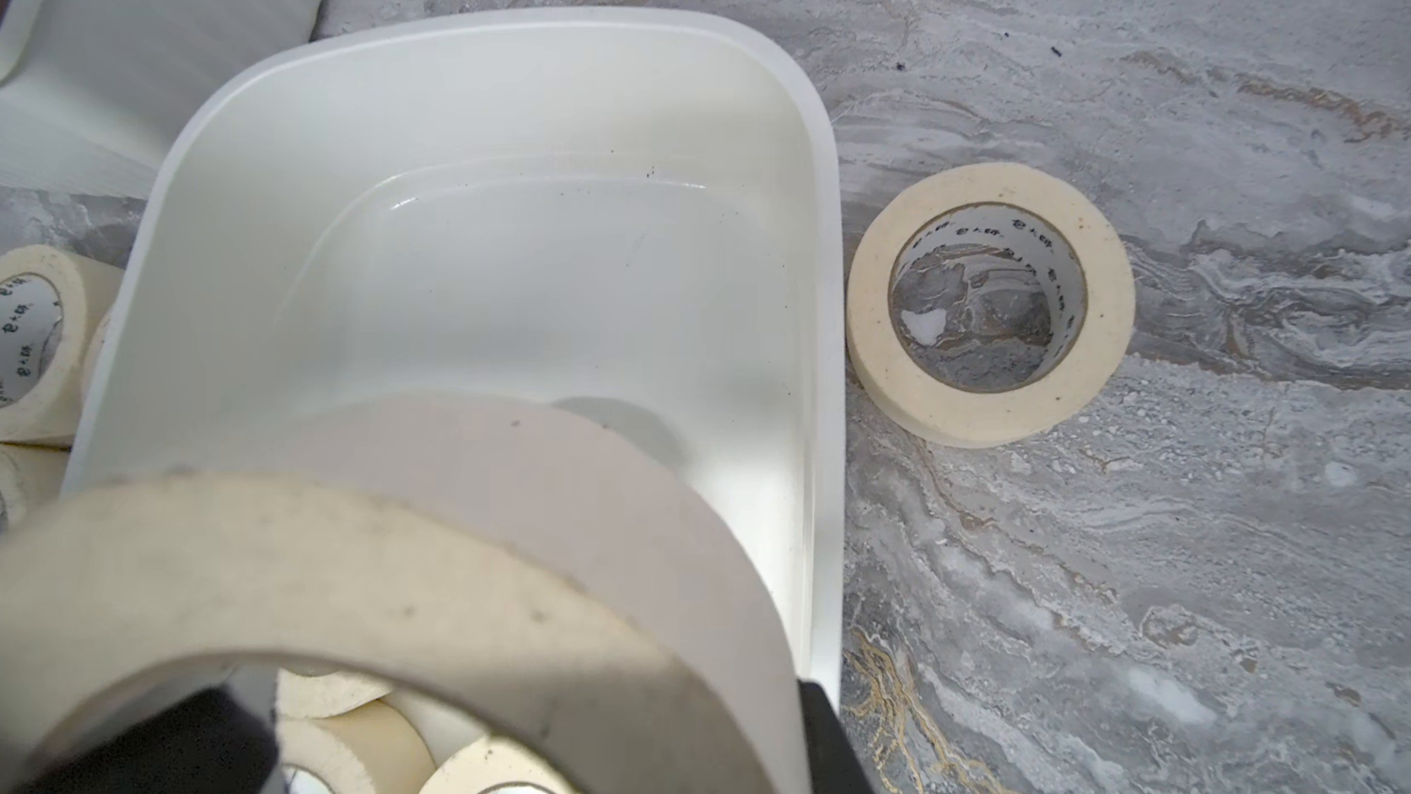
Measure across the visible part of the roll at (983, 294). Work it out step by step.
True size ≈ 11.8 cm
Edge pixels: (943, 172), (1030, 433)
Size in pixels = sqrt((1030 - 943)^2 + (433 - 172)^2) = 275 px
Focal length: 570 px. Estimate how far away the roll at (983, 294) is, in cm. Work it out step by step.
Distance from the camera = focal length * true size / size in pixels = 570 * 11.8 / 275 = 24.5 cm
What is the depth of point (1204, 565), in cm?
24.6
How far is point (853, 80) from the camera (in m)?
0.319
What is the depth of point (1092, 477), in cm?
26.0
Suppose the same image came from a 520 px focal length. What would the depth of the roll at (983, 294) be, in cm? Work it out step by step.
Distance from the camera = focal length * true size / size in pixels = 520 * 11.8 / 275 = 22.3 cm
